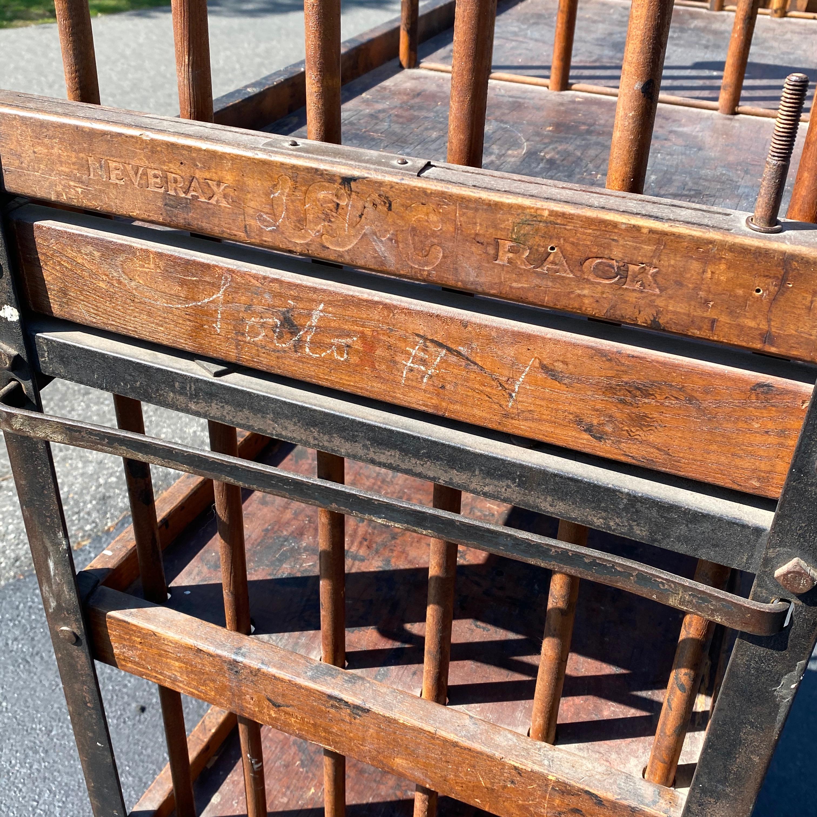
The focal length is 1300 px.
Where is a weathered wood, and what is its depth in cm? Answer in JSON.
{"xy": [421, 352], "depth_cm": 84.0}
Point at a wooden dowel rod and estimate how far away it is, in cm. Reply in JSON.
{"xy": [683, 683], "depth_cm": 93.4}
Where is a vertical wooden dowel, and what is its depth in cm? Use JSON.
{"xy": [556, 642], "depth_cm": 95.2}
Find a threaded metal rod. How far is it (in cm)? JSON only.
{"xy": [779, 155], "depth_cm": 72.7}
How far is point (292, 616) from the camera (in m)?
1.214
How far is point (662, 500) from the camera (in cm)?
80.9
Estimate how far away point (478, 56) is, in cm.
80.4
